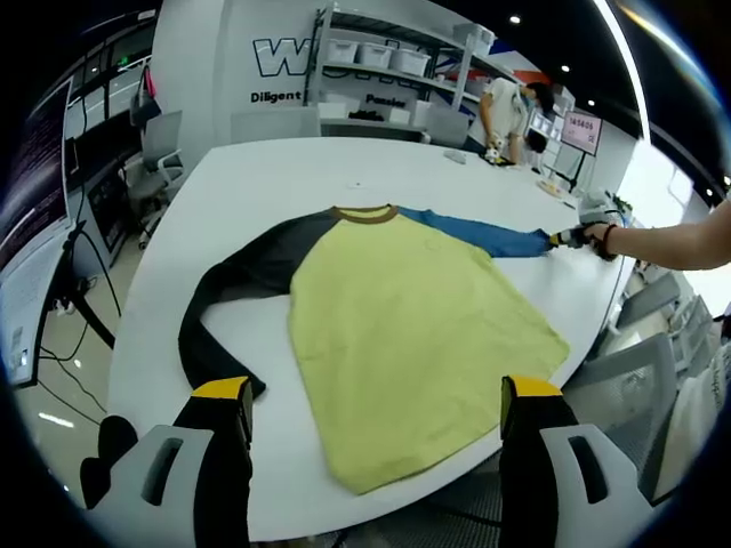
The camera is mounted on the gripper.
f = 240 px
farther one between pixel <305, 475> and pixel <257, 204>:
pixel <257, 204>
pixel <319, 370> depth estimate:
22.5 centimetres
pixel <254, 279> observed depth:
28.5 centimetres
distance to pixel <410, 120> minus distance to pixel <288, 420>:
197.4 centimetres
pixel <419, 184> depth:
65.1 centimetres
